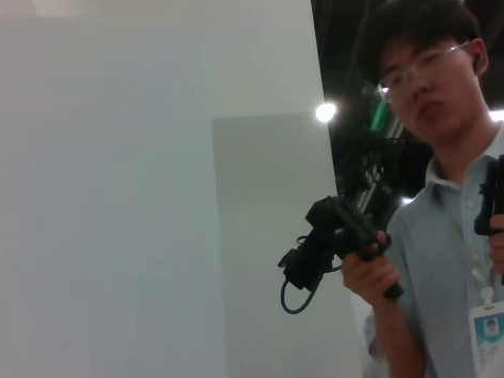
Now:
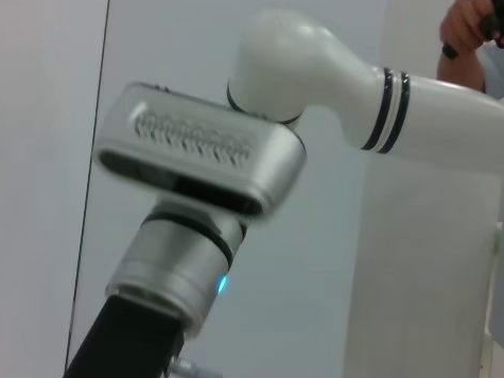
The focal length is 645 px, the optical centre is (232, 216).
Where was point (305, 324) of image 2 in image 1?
out of view
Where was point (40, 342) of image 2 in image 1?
out of view
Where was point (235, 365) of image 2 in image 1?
out of view
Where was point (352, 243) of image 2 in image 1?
out of view
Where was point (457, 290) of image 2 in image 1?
out of view
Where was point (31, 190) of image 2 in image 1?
out of view
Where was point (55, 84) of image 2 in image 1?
out of view
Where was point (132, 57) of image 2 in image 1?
out of view
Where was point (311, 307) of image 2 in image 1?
out of view
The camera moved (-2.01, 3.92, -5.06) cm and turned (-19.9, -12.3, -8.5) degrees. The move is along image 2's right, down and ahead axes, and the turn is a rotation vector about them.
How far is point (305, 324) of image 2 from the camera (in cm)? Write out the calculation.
In image 1: out of view, so can't triangulate
Depth by eye: about 88.8 cm
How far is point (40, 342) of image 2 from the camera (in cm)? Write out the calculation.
In image 1: out of view, so can't triangulate
Depth by eye: about 83.5 cm
